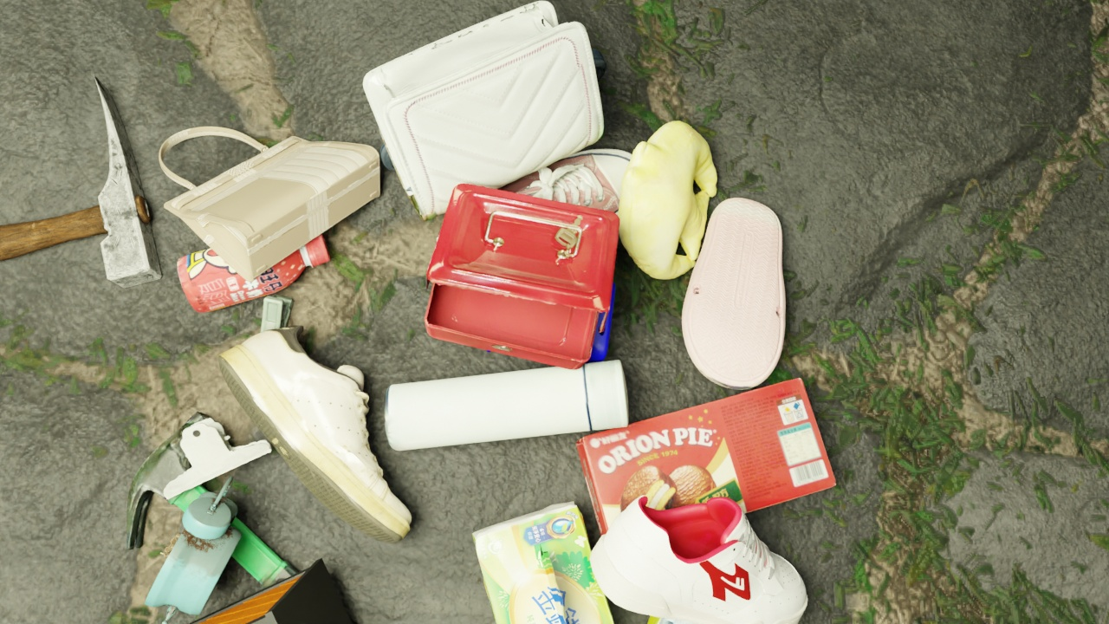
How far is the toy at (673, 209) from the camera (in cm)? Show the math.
Edges: (687, 123), (644, 272)
Actual size parallel to the image plane ≈ 16.2 cm
Apparent size = sqrt((687 - 644)^2 + (272 - 123)^2) = 155 px
Focal length ≈ 800 px
Distance from the camera = focal length * actual size / apparent size = 800 * 16.2 / 155 = 83.6 cm
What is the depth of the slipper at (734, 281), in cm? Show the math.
Edges: (734, 197), (734, 388)
Actual size parallel to the image plane ≈ 20.3 cm
Apparent size = 388 - 197 = 191 px
Distance from the camera = focal length * actual size / apparent size = 800 * 20.3 / 191 = 85.0 cm
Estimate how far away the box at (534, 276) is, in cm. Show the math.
Edges: (429, 262), (613, 298)
Actual size parallel to the image plane ≈ 16.9 cm
Apparent size = sqrt((613 - 429)^2 + (298 - 262)^2) = 187 px
Distance from the camera = focal length * actual size / apparent size = 800 * 16.9 / 187 = 72.3 cm
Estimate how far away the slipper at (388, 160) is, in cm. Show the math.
Edges: (382, 162), (605, 59)
Actual size parallel to the image plane ≈ 25.9 cm
Apparent size = sqrt((605 - 382)^2 + (162 - 59)^2) = 246 px
Distance from the camera = focal length * actual size / apparent size = 800 * 25.9 / 246 = 84.2 cm
